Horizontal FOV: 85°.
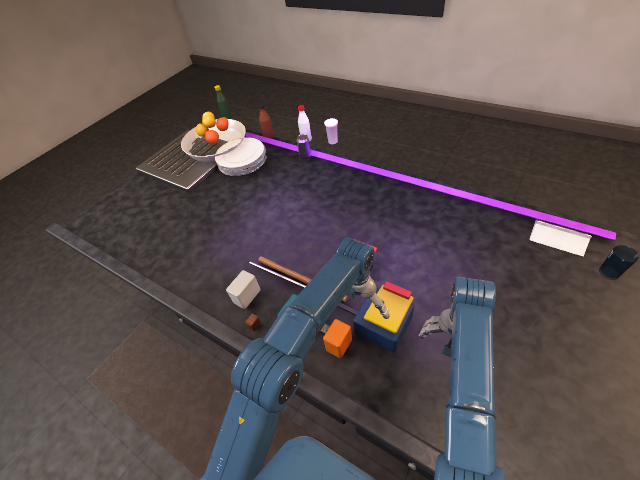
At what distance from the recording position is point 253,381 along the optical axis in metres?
0.559

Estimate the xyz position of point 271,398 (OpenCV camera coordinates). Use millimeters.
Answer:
(-76, 247, 545)

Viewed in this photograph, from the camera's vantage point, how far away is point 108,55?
13.580 feet

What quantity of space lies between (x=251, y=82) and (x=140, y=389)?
3.799 m

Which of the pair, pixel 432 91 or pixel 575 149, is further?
pixel 432 91

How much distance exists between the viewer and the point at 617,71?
8.860ft

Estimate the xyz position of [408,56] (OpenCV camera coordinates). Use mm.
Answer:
(876, -1817, 3465)

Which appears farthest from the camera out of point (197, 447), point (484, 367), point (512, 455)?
point (197, 447)

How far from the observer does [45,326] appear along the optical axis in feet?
7.839

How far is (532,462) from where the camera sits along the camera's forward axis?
2.934 ft

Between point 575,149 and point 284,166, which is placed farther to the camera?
point 575,149

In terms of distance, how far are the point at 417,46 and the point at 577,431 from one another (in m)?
3.396

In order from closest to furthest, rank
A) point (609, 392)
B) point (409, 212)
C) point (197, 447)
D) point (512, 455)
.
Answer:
point (512, 455) → point (609, 392) → point (409, 212) → point (197, 447)

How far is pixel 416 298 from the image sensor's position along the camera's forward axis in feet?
4.059

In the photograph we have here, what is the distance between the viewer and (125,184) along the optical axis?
1.886 meters

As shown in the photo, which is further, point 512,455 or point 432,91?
point 432,91

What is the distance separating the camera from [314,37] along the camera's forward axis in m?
3.865

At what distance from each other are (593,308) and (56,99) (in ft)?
16.343

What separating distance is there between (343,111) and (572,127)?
211.5 cm

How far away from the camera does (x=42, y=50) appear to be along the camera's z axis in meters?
3.604

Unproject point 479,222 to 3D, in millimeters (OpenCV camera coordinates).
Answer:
(651, -71, 1429)

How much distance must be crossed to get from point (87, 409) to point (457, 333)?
7.320 ft

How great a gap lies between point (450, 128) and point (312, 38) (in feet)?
6.088
